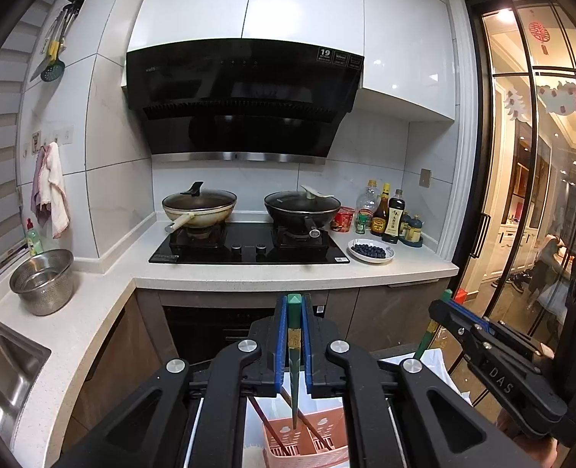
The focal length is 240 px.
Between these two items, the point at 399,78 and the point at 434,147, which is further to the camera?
the point at 434,147

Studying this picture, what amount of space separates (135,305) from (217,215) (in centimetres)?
45.9

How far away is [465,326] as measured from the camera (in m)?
0.124

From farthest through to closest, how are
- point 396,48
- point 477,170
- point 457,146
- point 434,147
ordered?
point 434,147, point 457,146, point 477,170, point 396,48

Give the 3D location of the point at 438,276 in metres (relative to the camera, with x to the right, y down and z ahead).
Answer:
(0.650, 0.180, 0.856)

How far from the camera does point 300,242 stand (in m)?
0.981

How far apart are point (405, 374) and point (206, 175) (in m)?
1.225

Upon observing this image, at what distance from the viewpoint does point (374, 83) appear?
72.3 cm

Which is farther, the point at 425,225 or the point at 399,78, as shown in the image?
the point at 425,225

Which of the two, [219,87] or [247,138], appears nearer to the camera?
[219,87]

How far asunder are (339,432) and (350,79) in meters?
1.026

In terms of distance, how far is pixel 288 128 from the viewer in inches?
38.99

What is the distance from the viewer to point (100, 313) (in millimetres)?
461

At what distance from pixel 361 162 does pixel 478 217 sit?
708 millimetres

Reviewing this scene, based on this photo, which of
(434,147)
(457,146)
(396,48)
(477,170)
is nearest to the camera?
(396,48)

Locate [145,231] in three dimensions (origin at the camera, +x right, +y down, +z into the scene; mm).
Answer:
(-706, -18, 1014)

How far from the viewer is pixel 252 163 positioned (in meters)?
1.157

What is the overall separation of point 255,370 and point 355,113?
134.1 cm

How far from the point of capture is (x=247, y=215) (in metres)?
1.233

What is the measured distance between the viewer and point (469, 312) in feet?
0.460

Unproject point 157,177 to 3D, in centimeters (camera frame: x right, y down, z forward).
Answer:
(-70.1, -30.3, 109.4)

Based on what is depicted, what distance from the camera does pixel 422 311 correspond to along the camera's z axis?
938 millimetres

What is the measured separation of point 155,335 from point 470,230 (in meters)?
1.428
